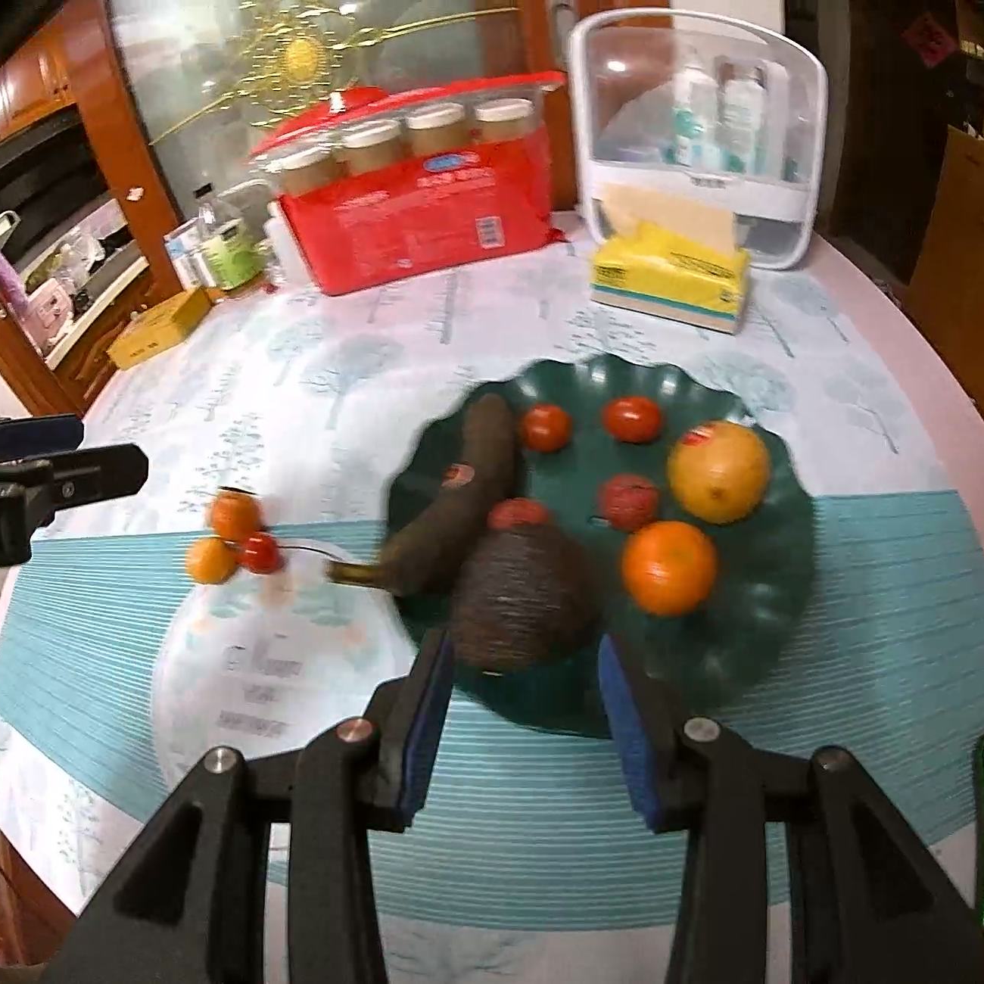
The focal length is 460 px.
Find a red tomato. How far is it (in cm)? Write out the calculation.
Pixel: (630, 418)
Endpoints: (602, 419), (662, 419)
Apparent span = 662 - 602 = 60 px
Real span ≈ 3.7 cm
Distance from the camera = focal length * real span / apparent span = 460 * 3.7 / 60 = 28.4 cm
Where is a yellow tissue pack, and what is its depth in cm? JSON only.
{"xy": [652, 271], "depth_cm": 33.2}
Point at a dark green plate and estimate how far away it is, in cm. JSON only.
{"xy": [714, 650], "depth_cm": 19.4}
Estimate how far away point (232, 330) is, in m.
0.476
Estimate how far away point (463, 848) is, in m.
0.173
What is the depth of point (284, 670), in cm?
23.0
